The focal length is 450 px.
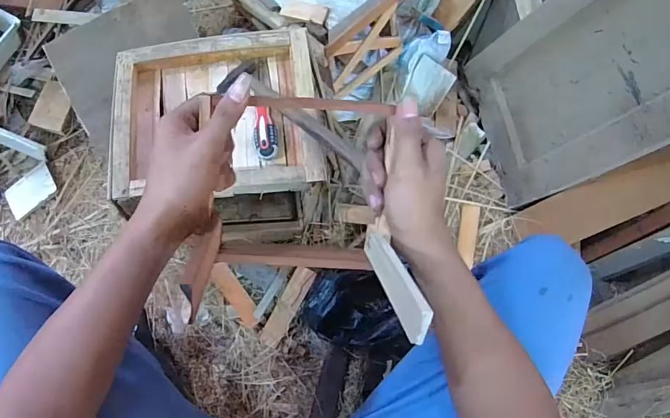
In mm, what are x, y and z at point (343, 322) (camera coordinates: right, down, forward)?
(16, 186, 717)

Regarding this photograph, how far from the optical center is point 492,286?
0.450 meters

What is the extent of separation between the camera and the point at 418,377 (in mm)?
456

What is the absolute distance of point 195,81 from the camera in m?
0.636

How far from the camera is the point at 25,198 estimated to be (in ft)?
2.580

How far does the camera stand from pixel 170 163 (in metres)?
0.326

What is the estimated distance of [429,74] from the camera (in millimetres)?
918

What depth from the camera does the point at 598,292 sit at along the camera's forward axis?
0.789 meters

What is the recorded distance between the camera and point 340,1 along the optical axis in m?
0.693

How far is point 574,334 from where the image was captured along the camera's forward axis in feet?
1.359

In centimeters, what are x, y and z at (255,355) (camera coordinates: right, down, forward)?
(-13.3, 25.2, 72.9)
